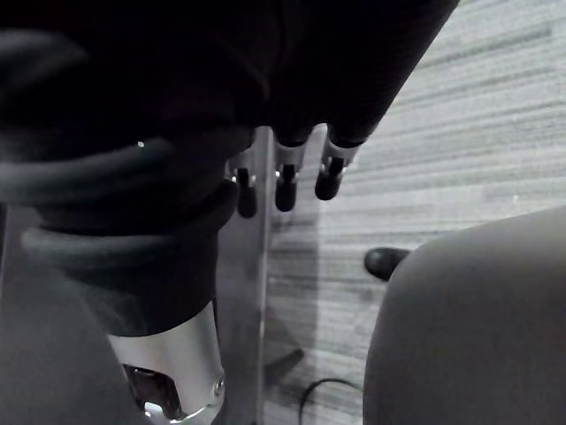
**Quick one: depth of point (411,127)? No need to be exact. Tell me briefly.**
Somewhere near 0.56 meters.

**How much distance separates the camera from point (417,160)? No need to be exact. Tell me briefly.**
Estimated at 0.55 meters.

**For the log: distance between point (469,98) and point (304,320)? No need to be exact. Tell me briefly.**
0.58 meters or so.

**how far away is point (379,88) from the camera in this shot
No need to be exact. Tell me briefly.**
0.08 meters from the camera.

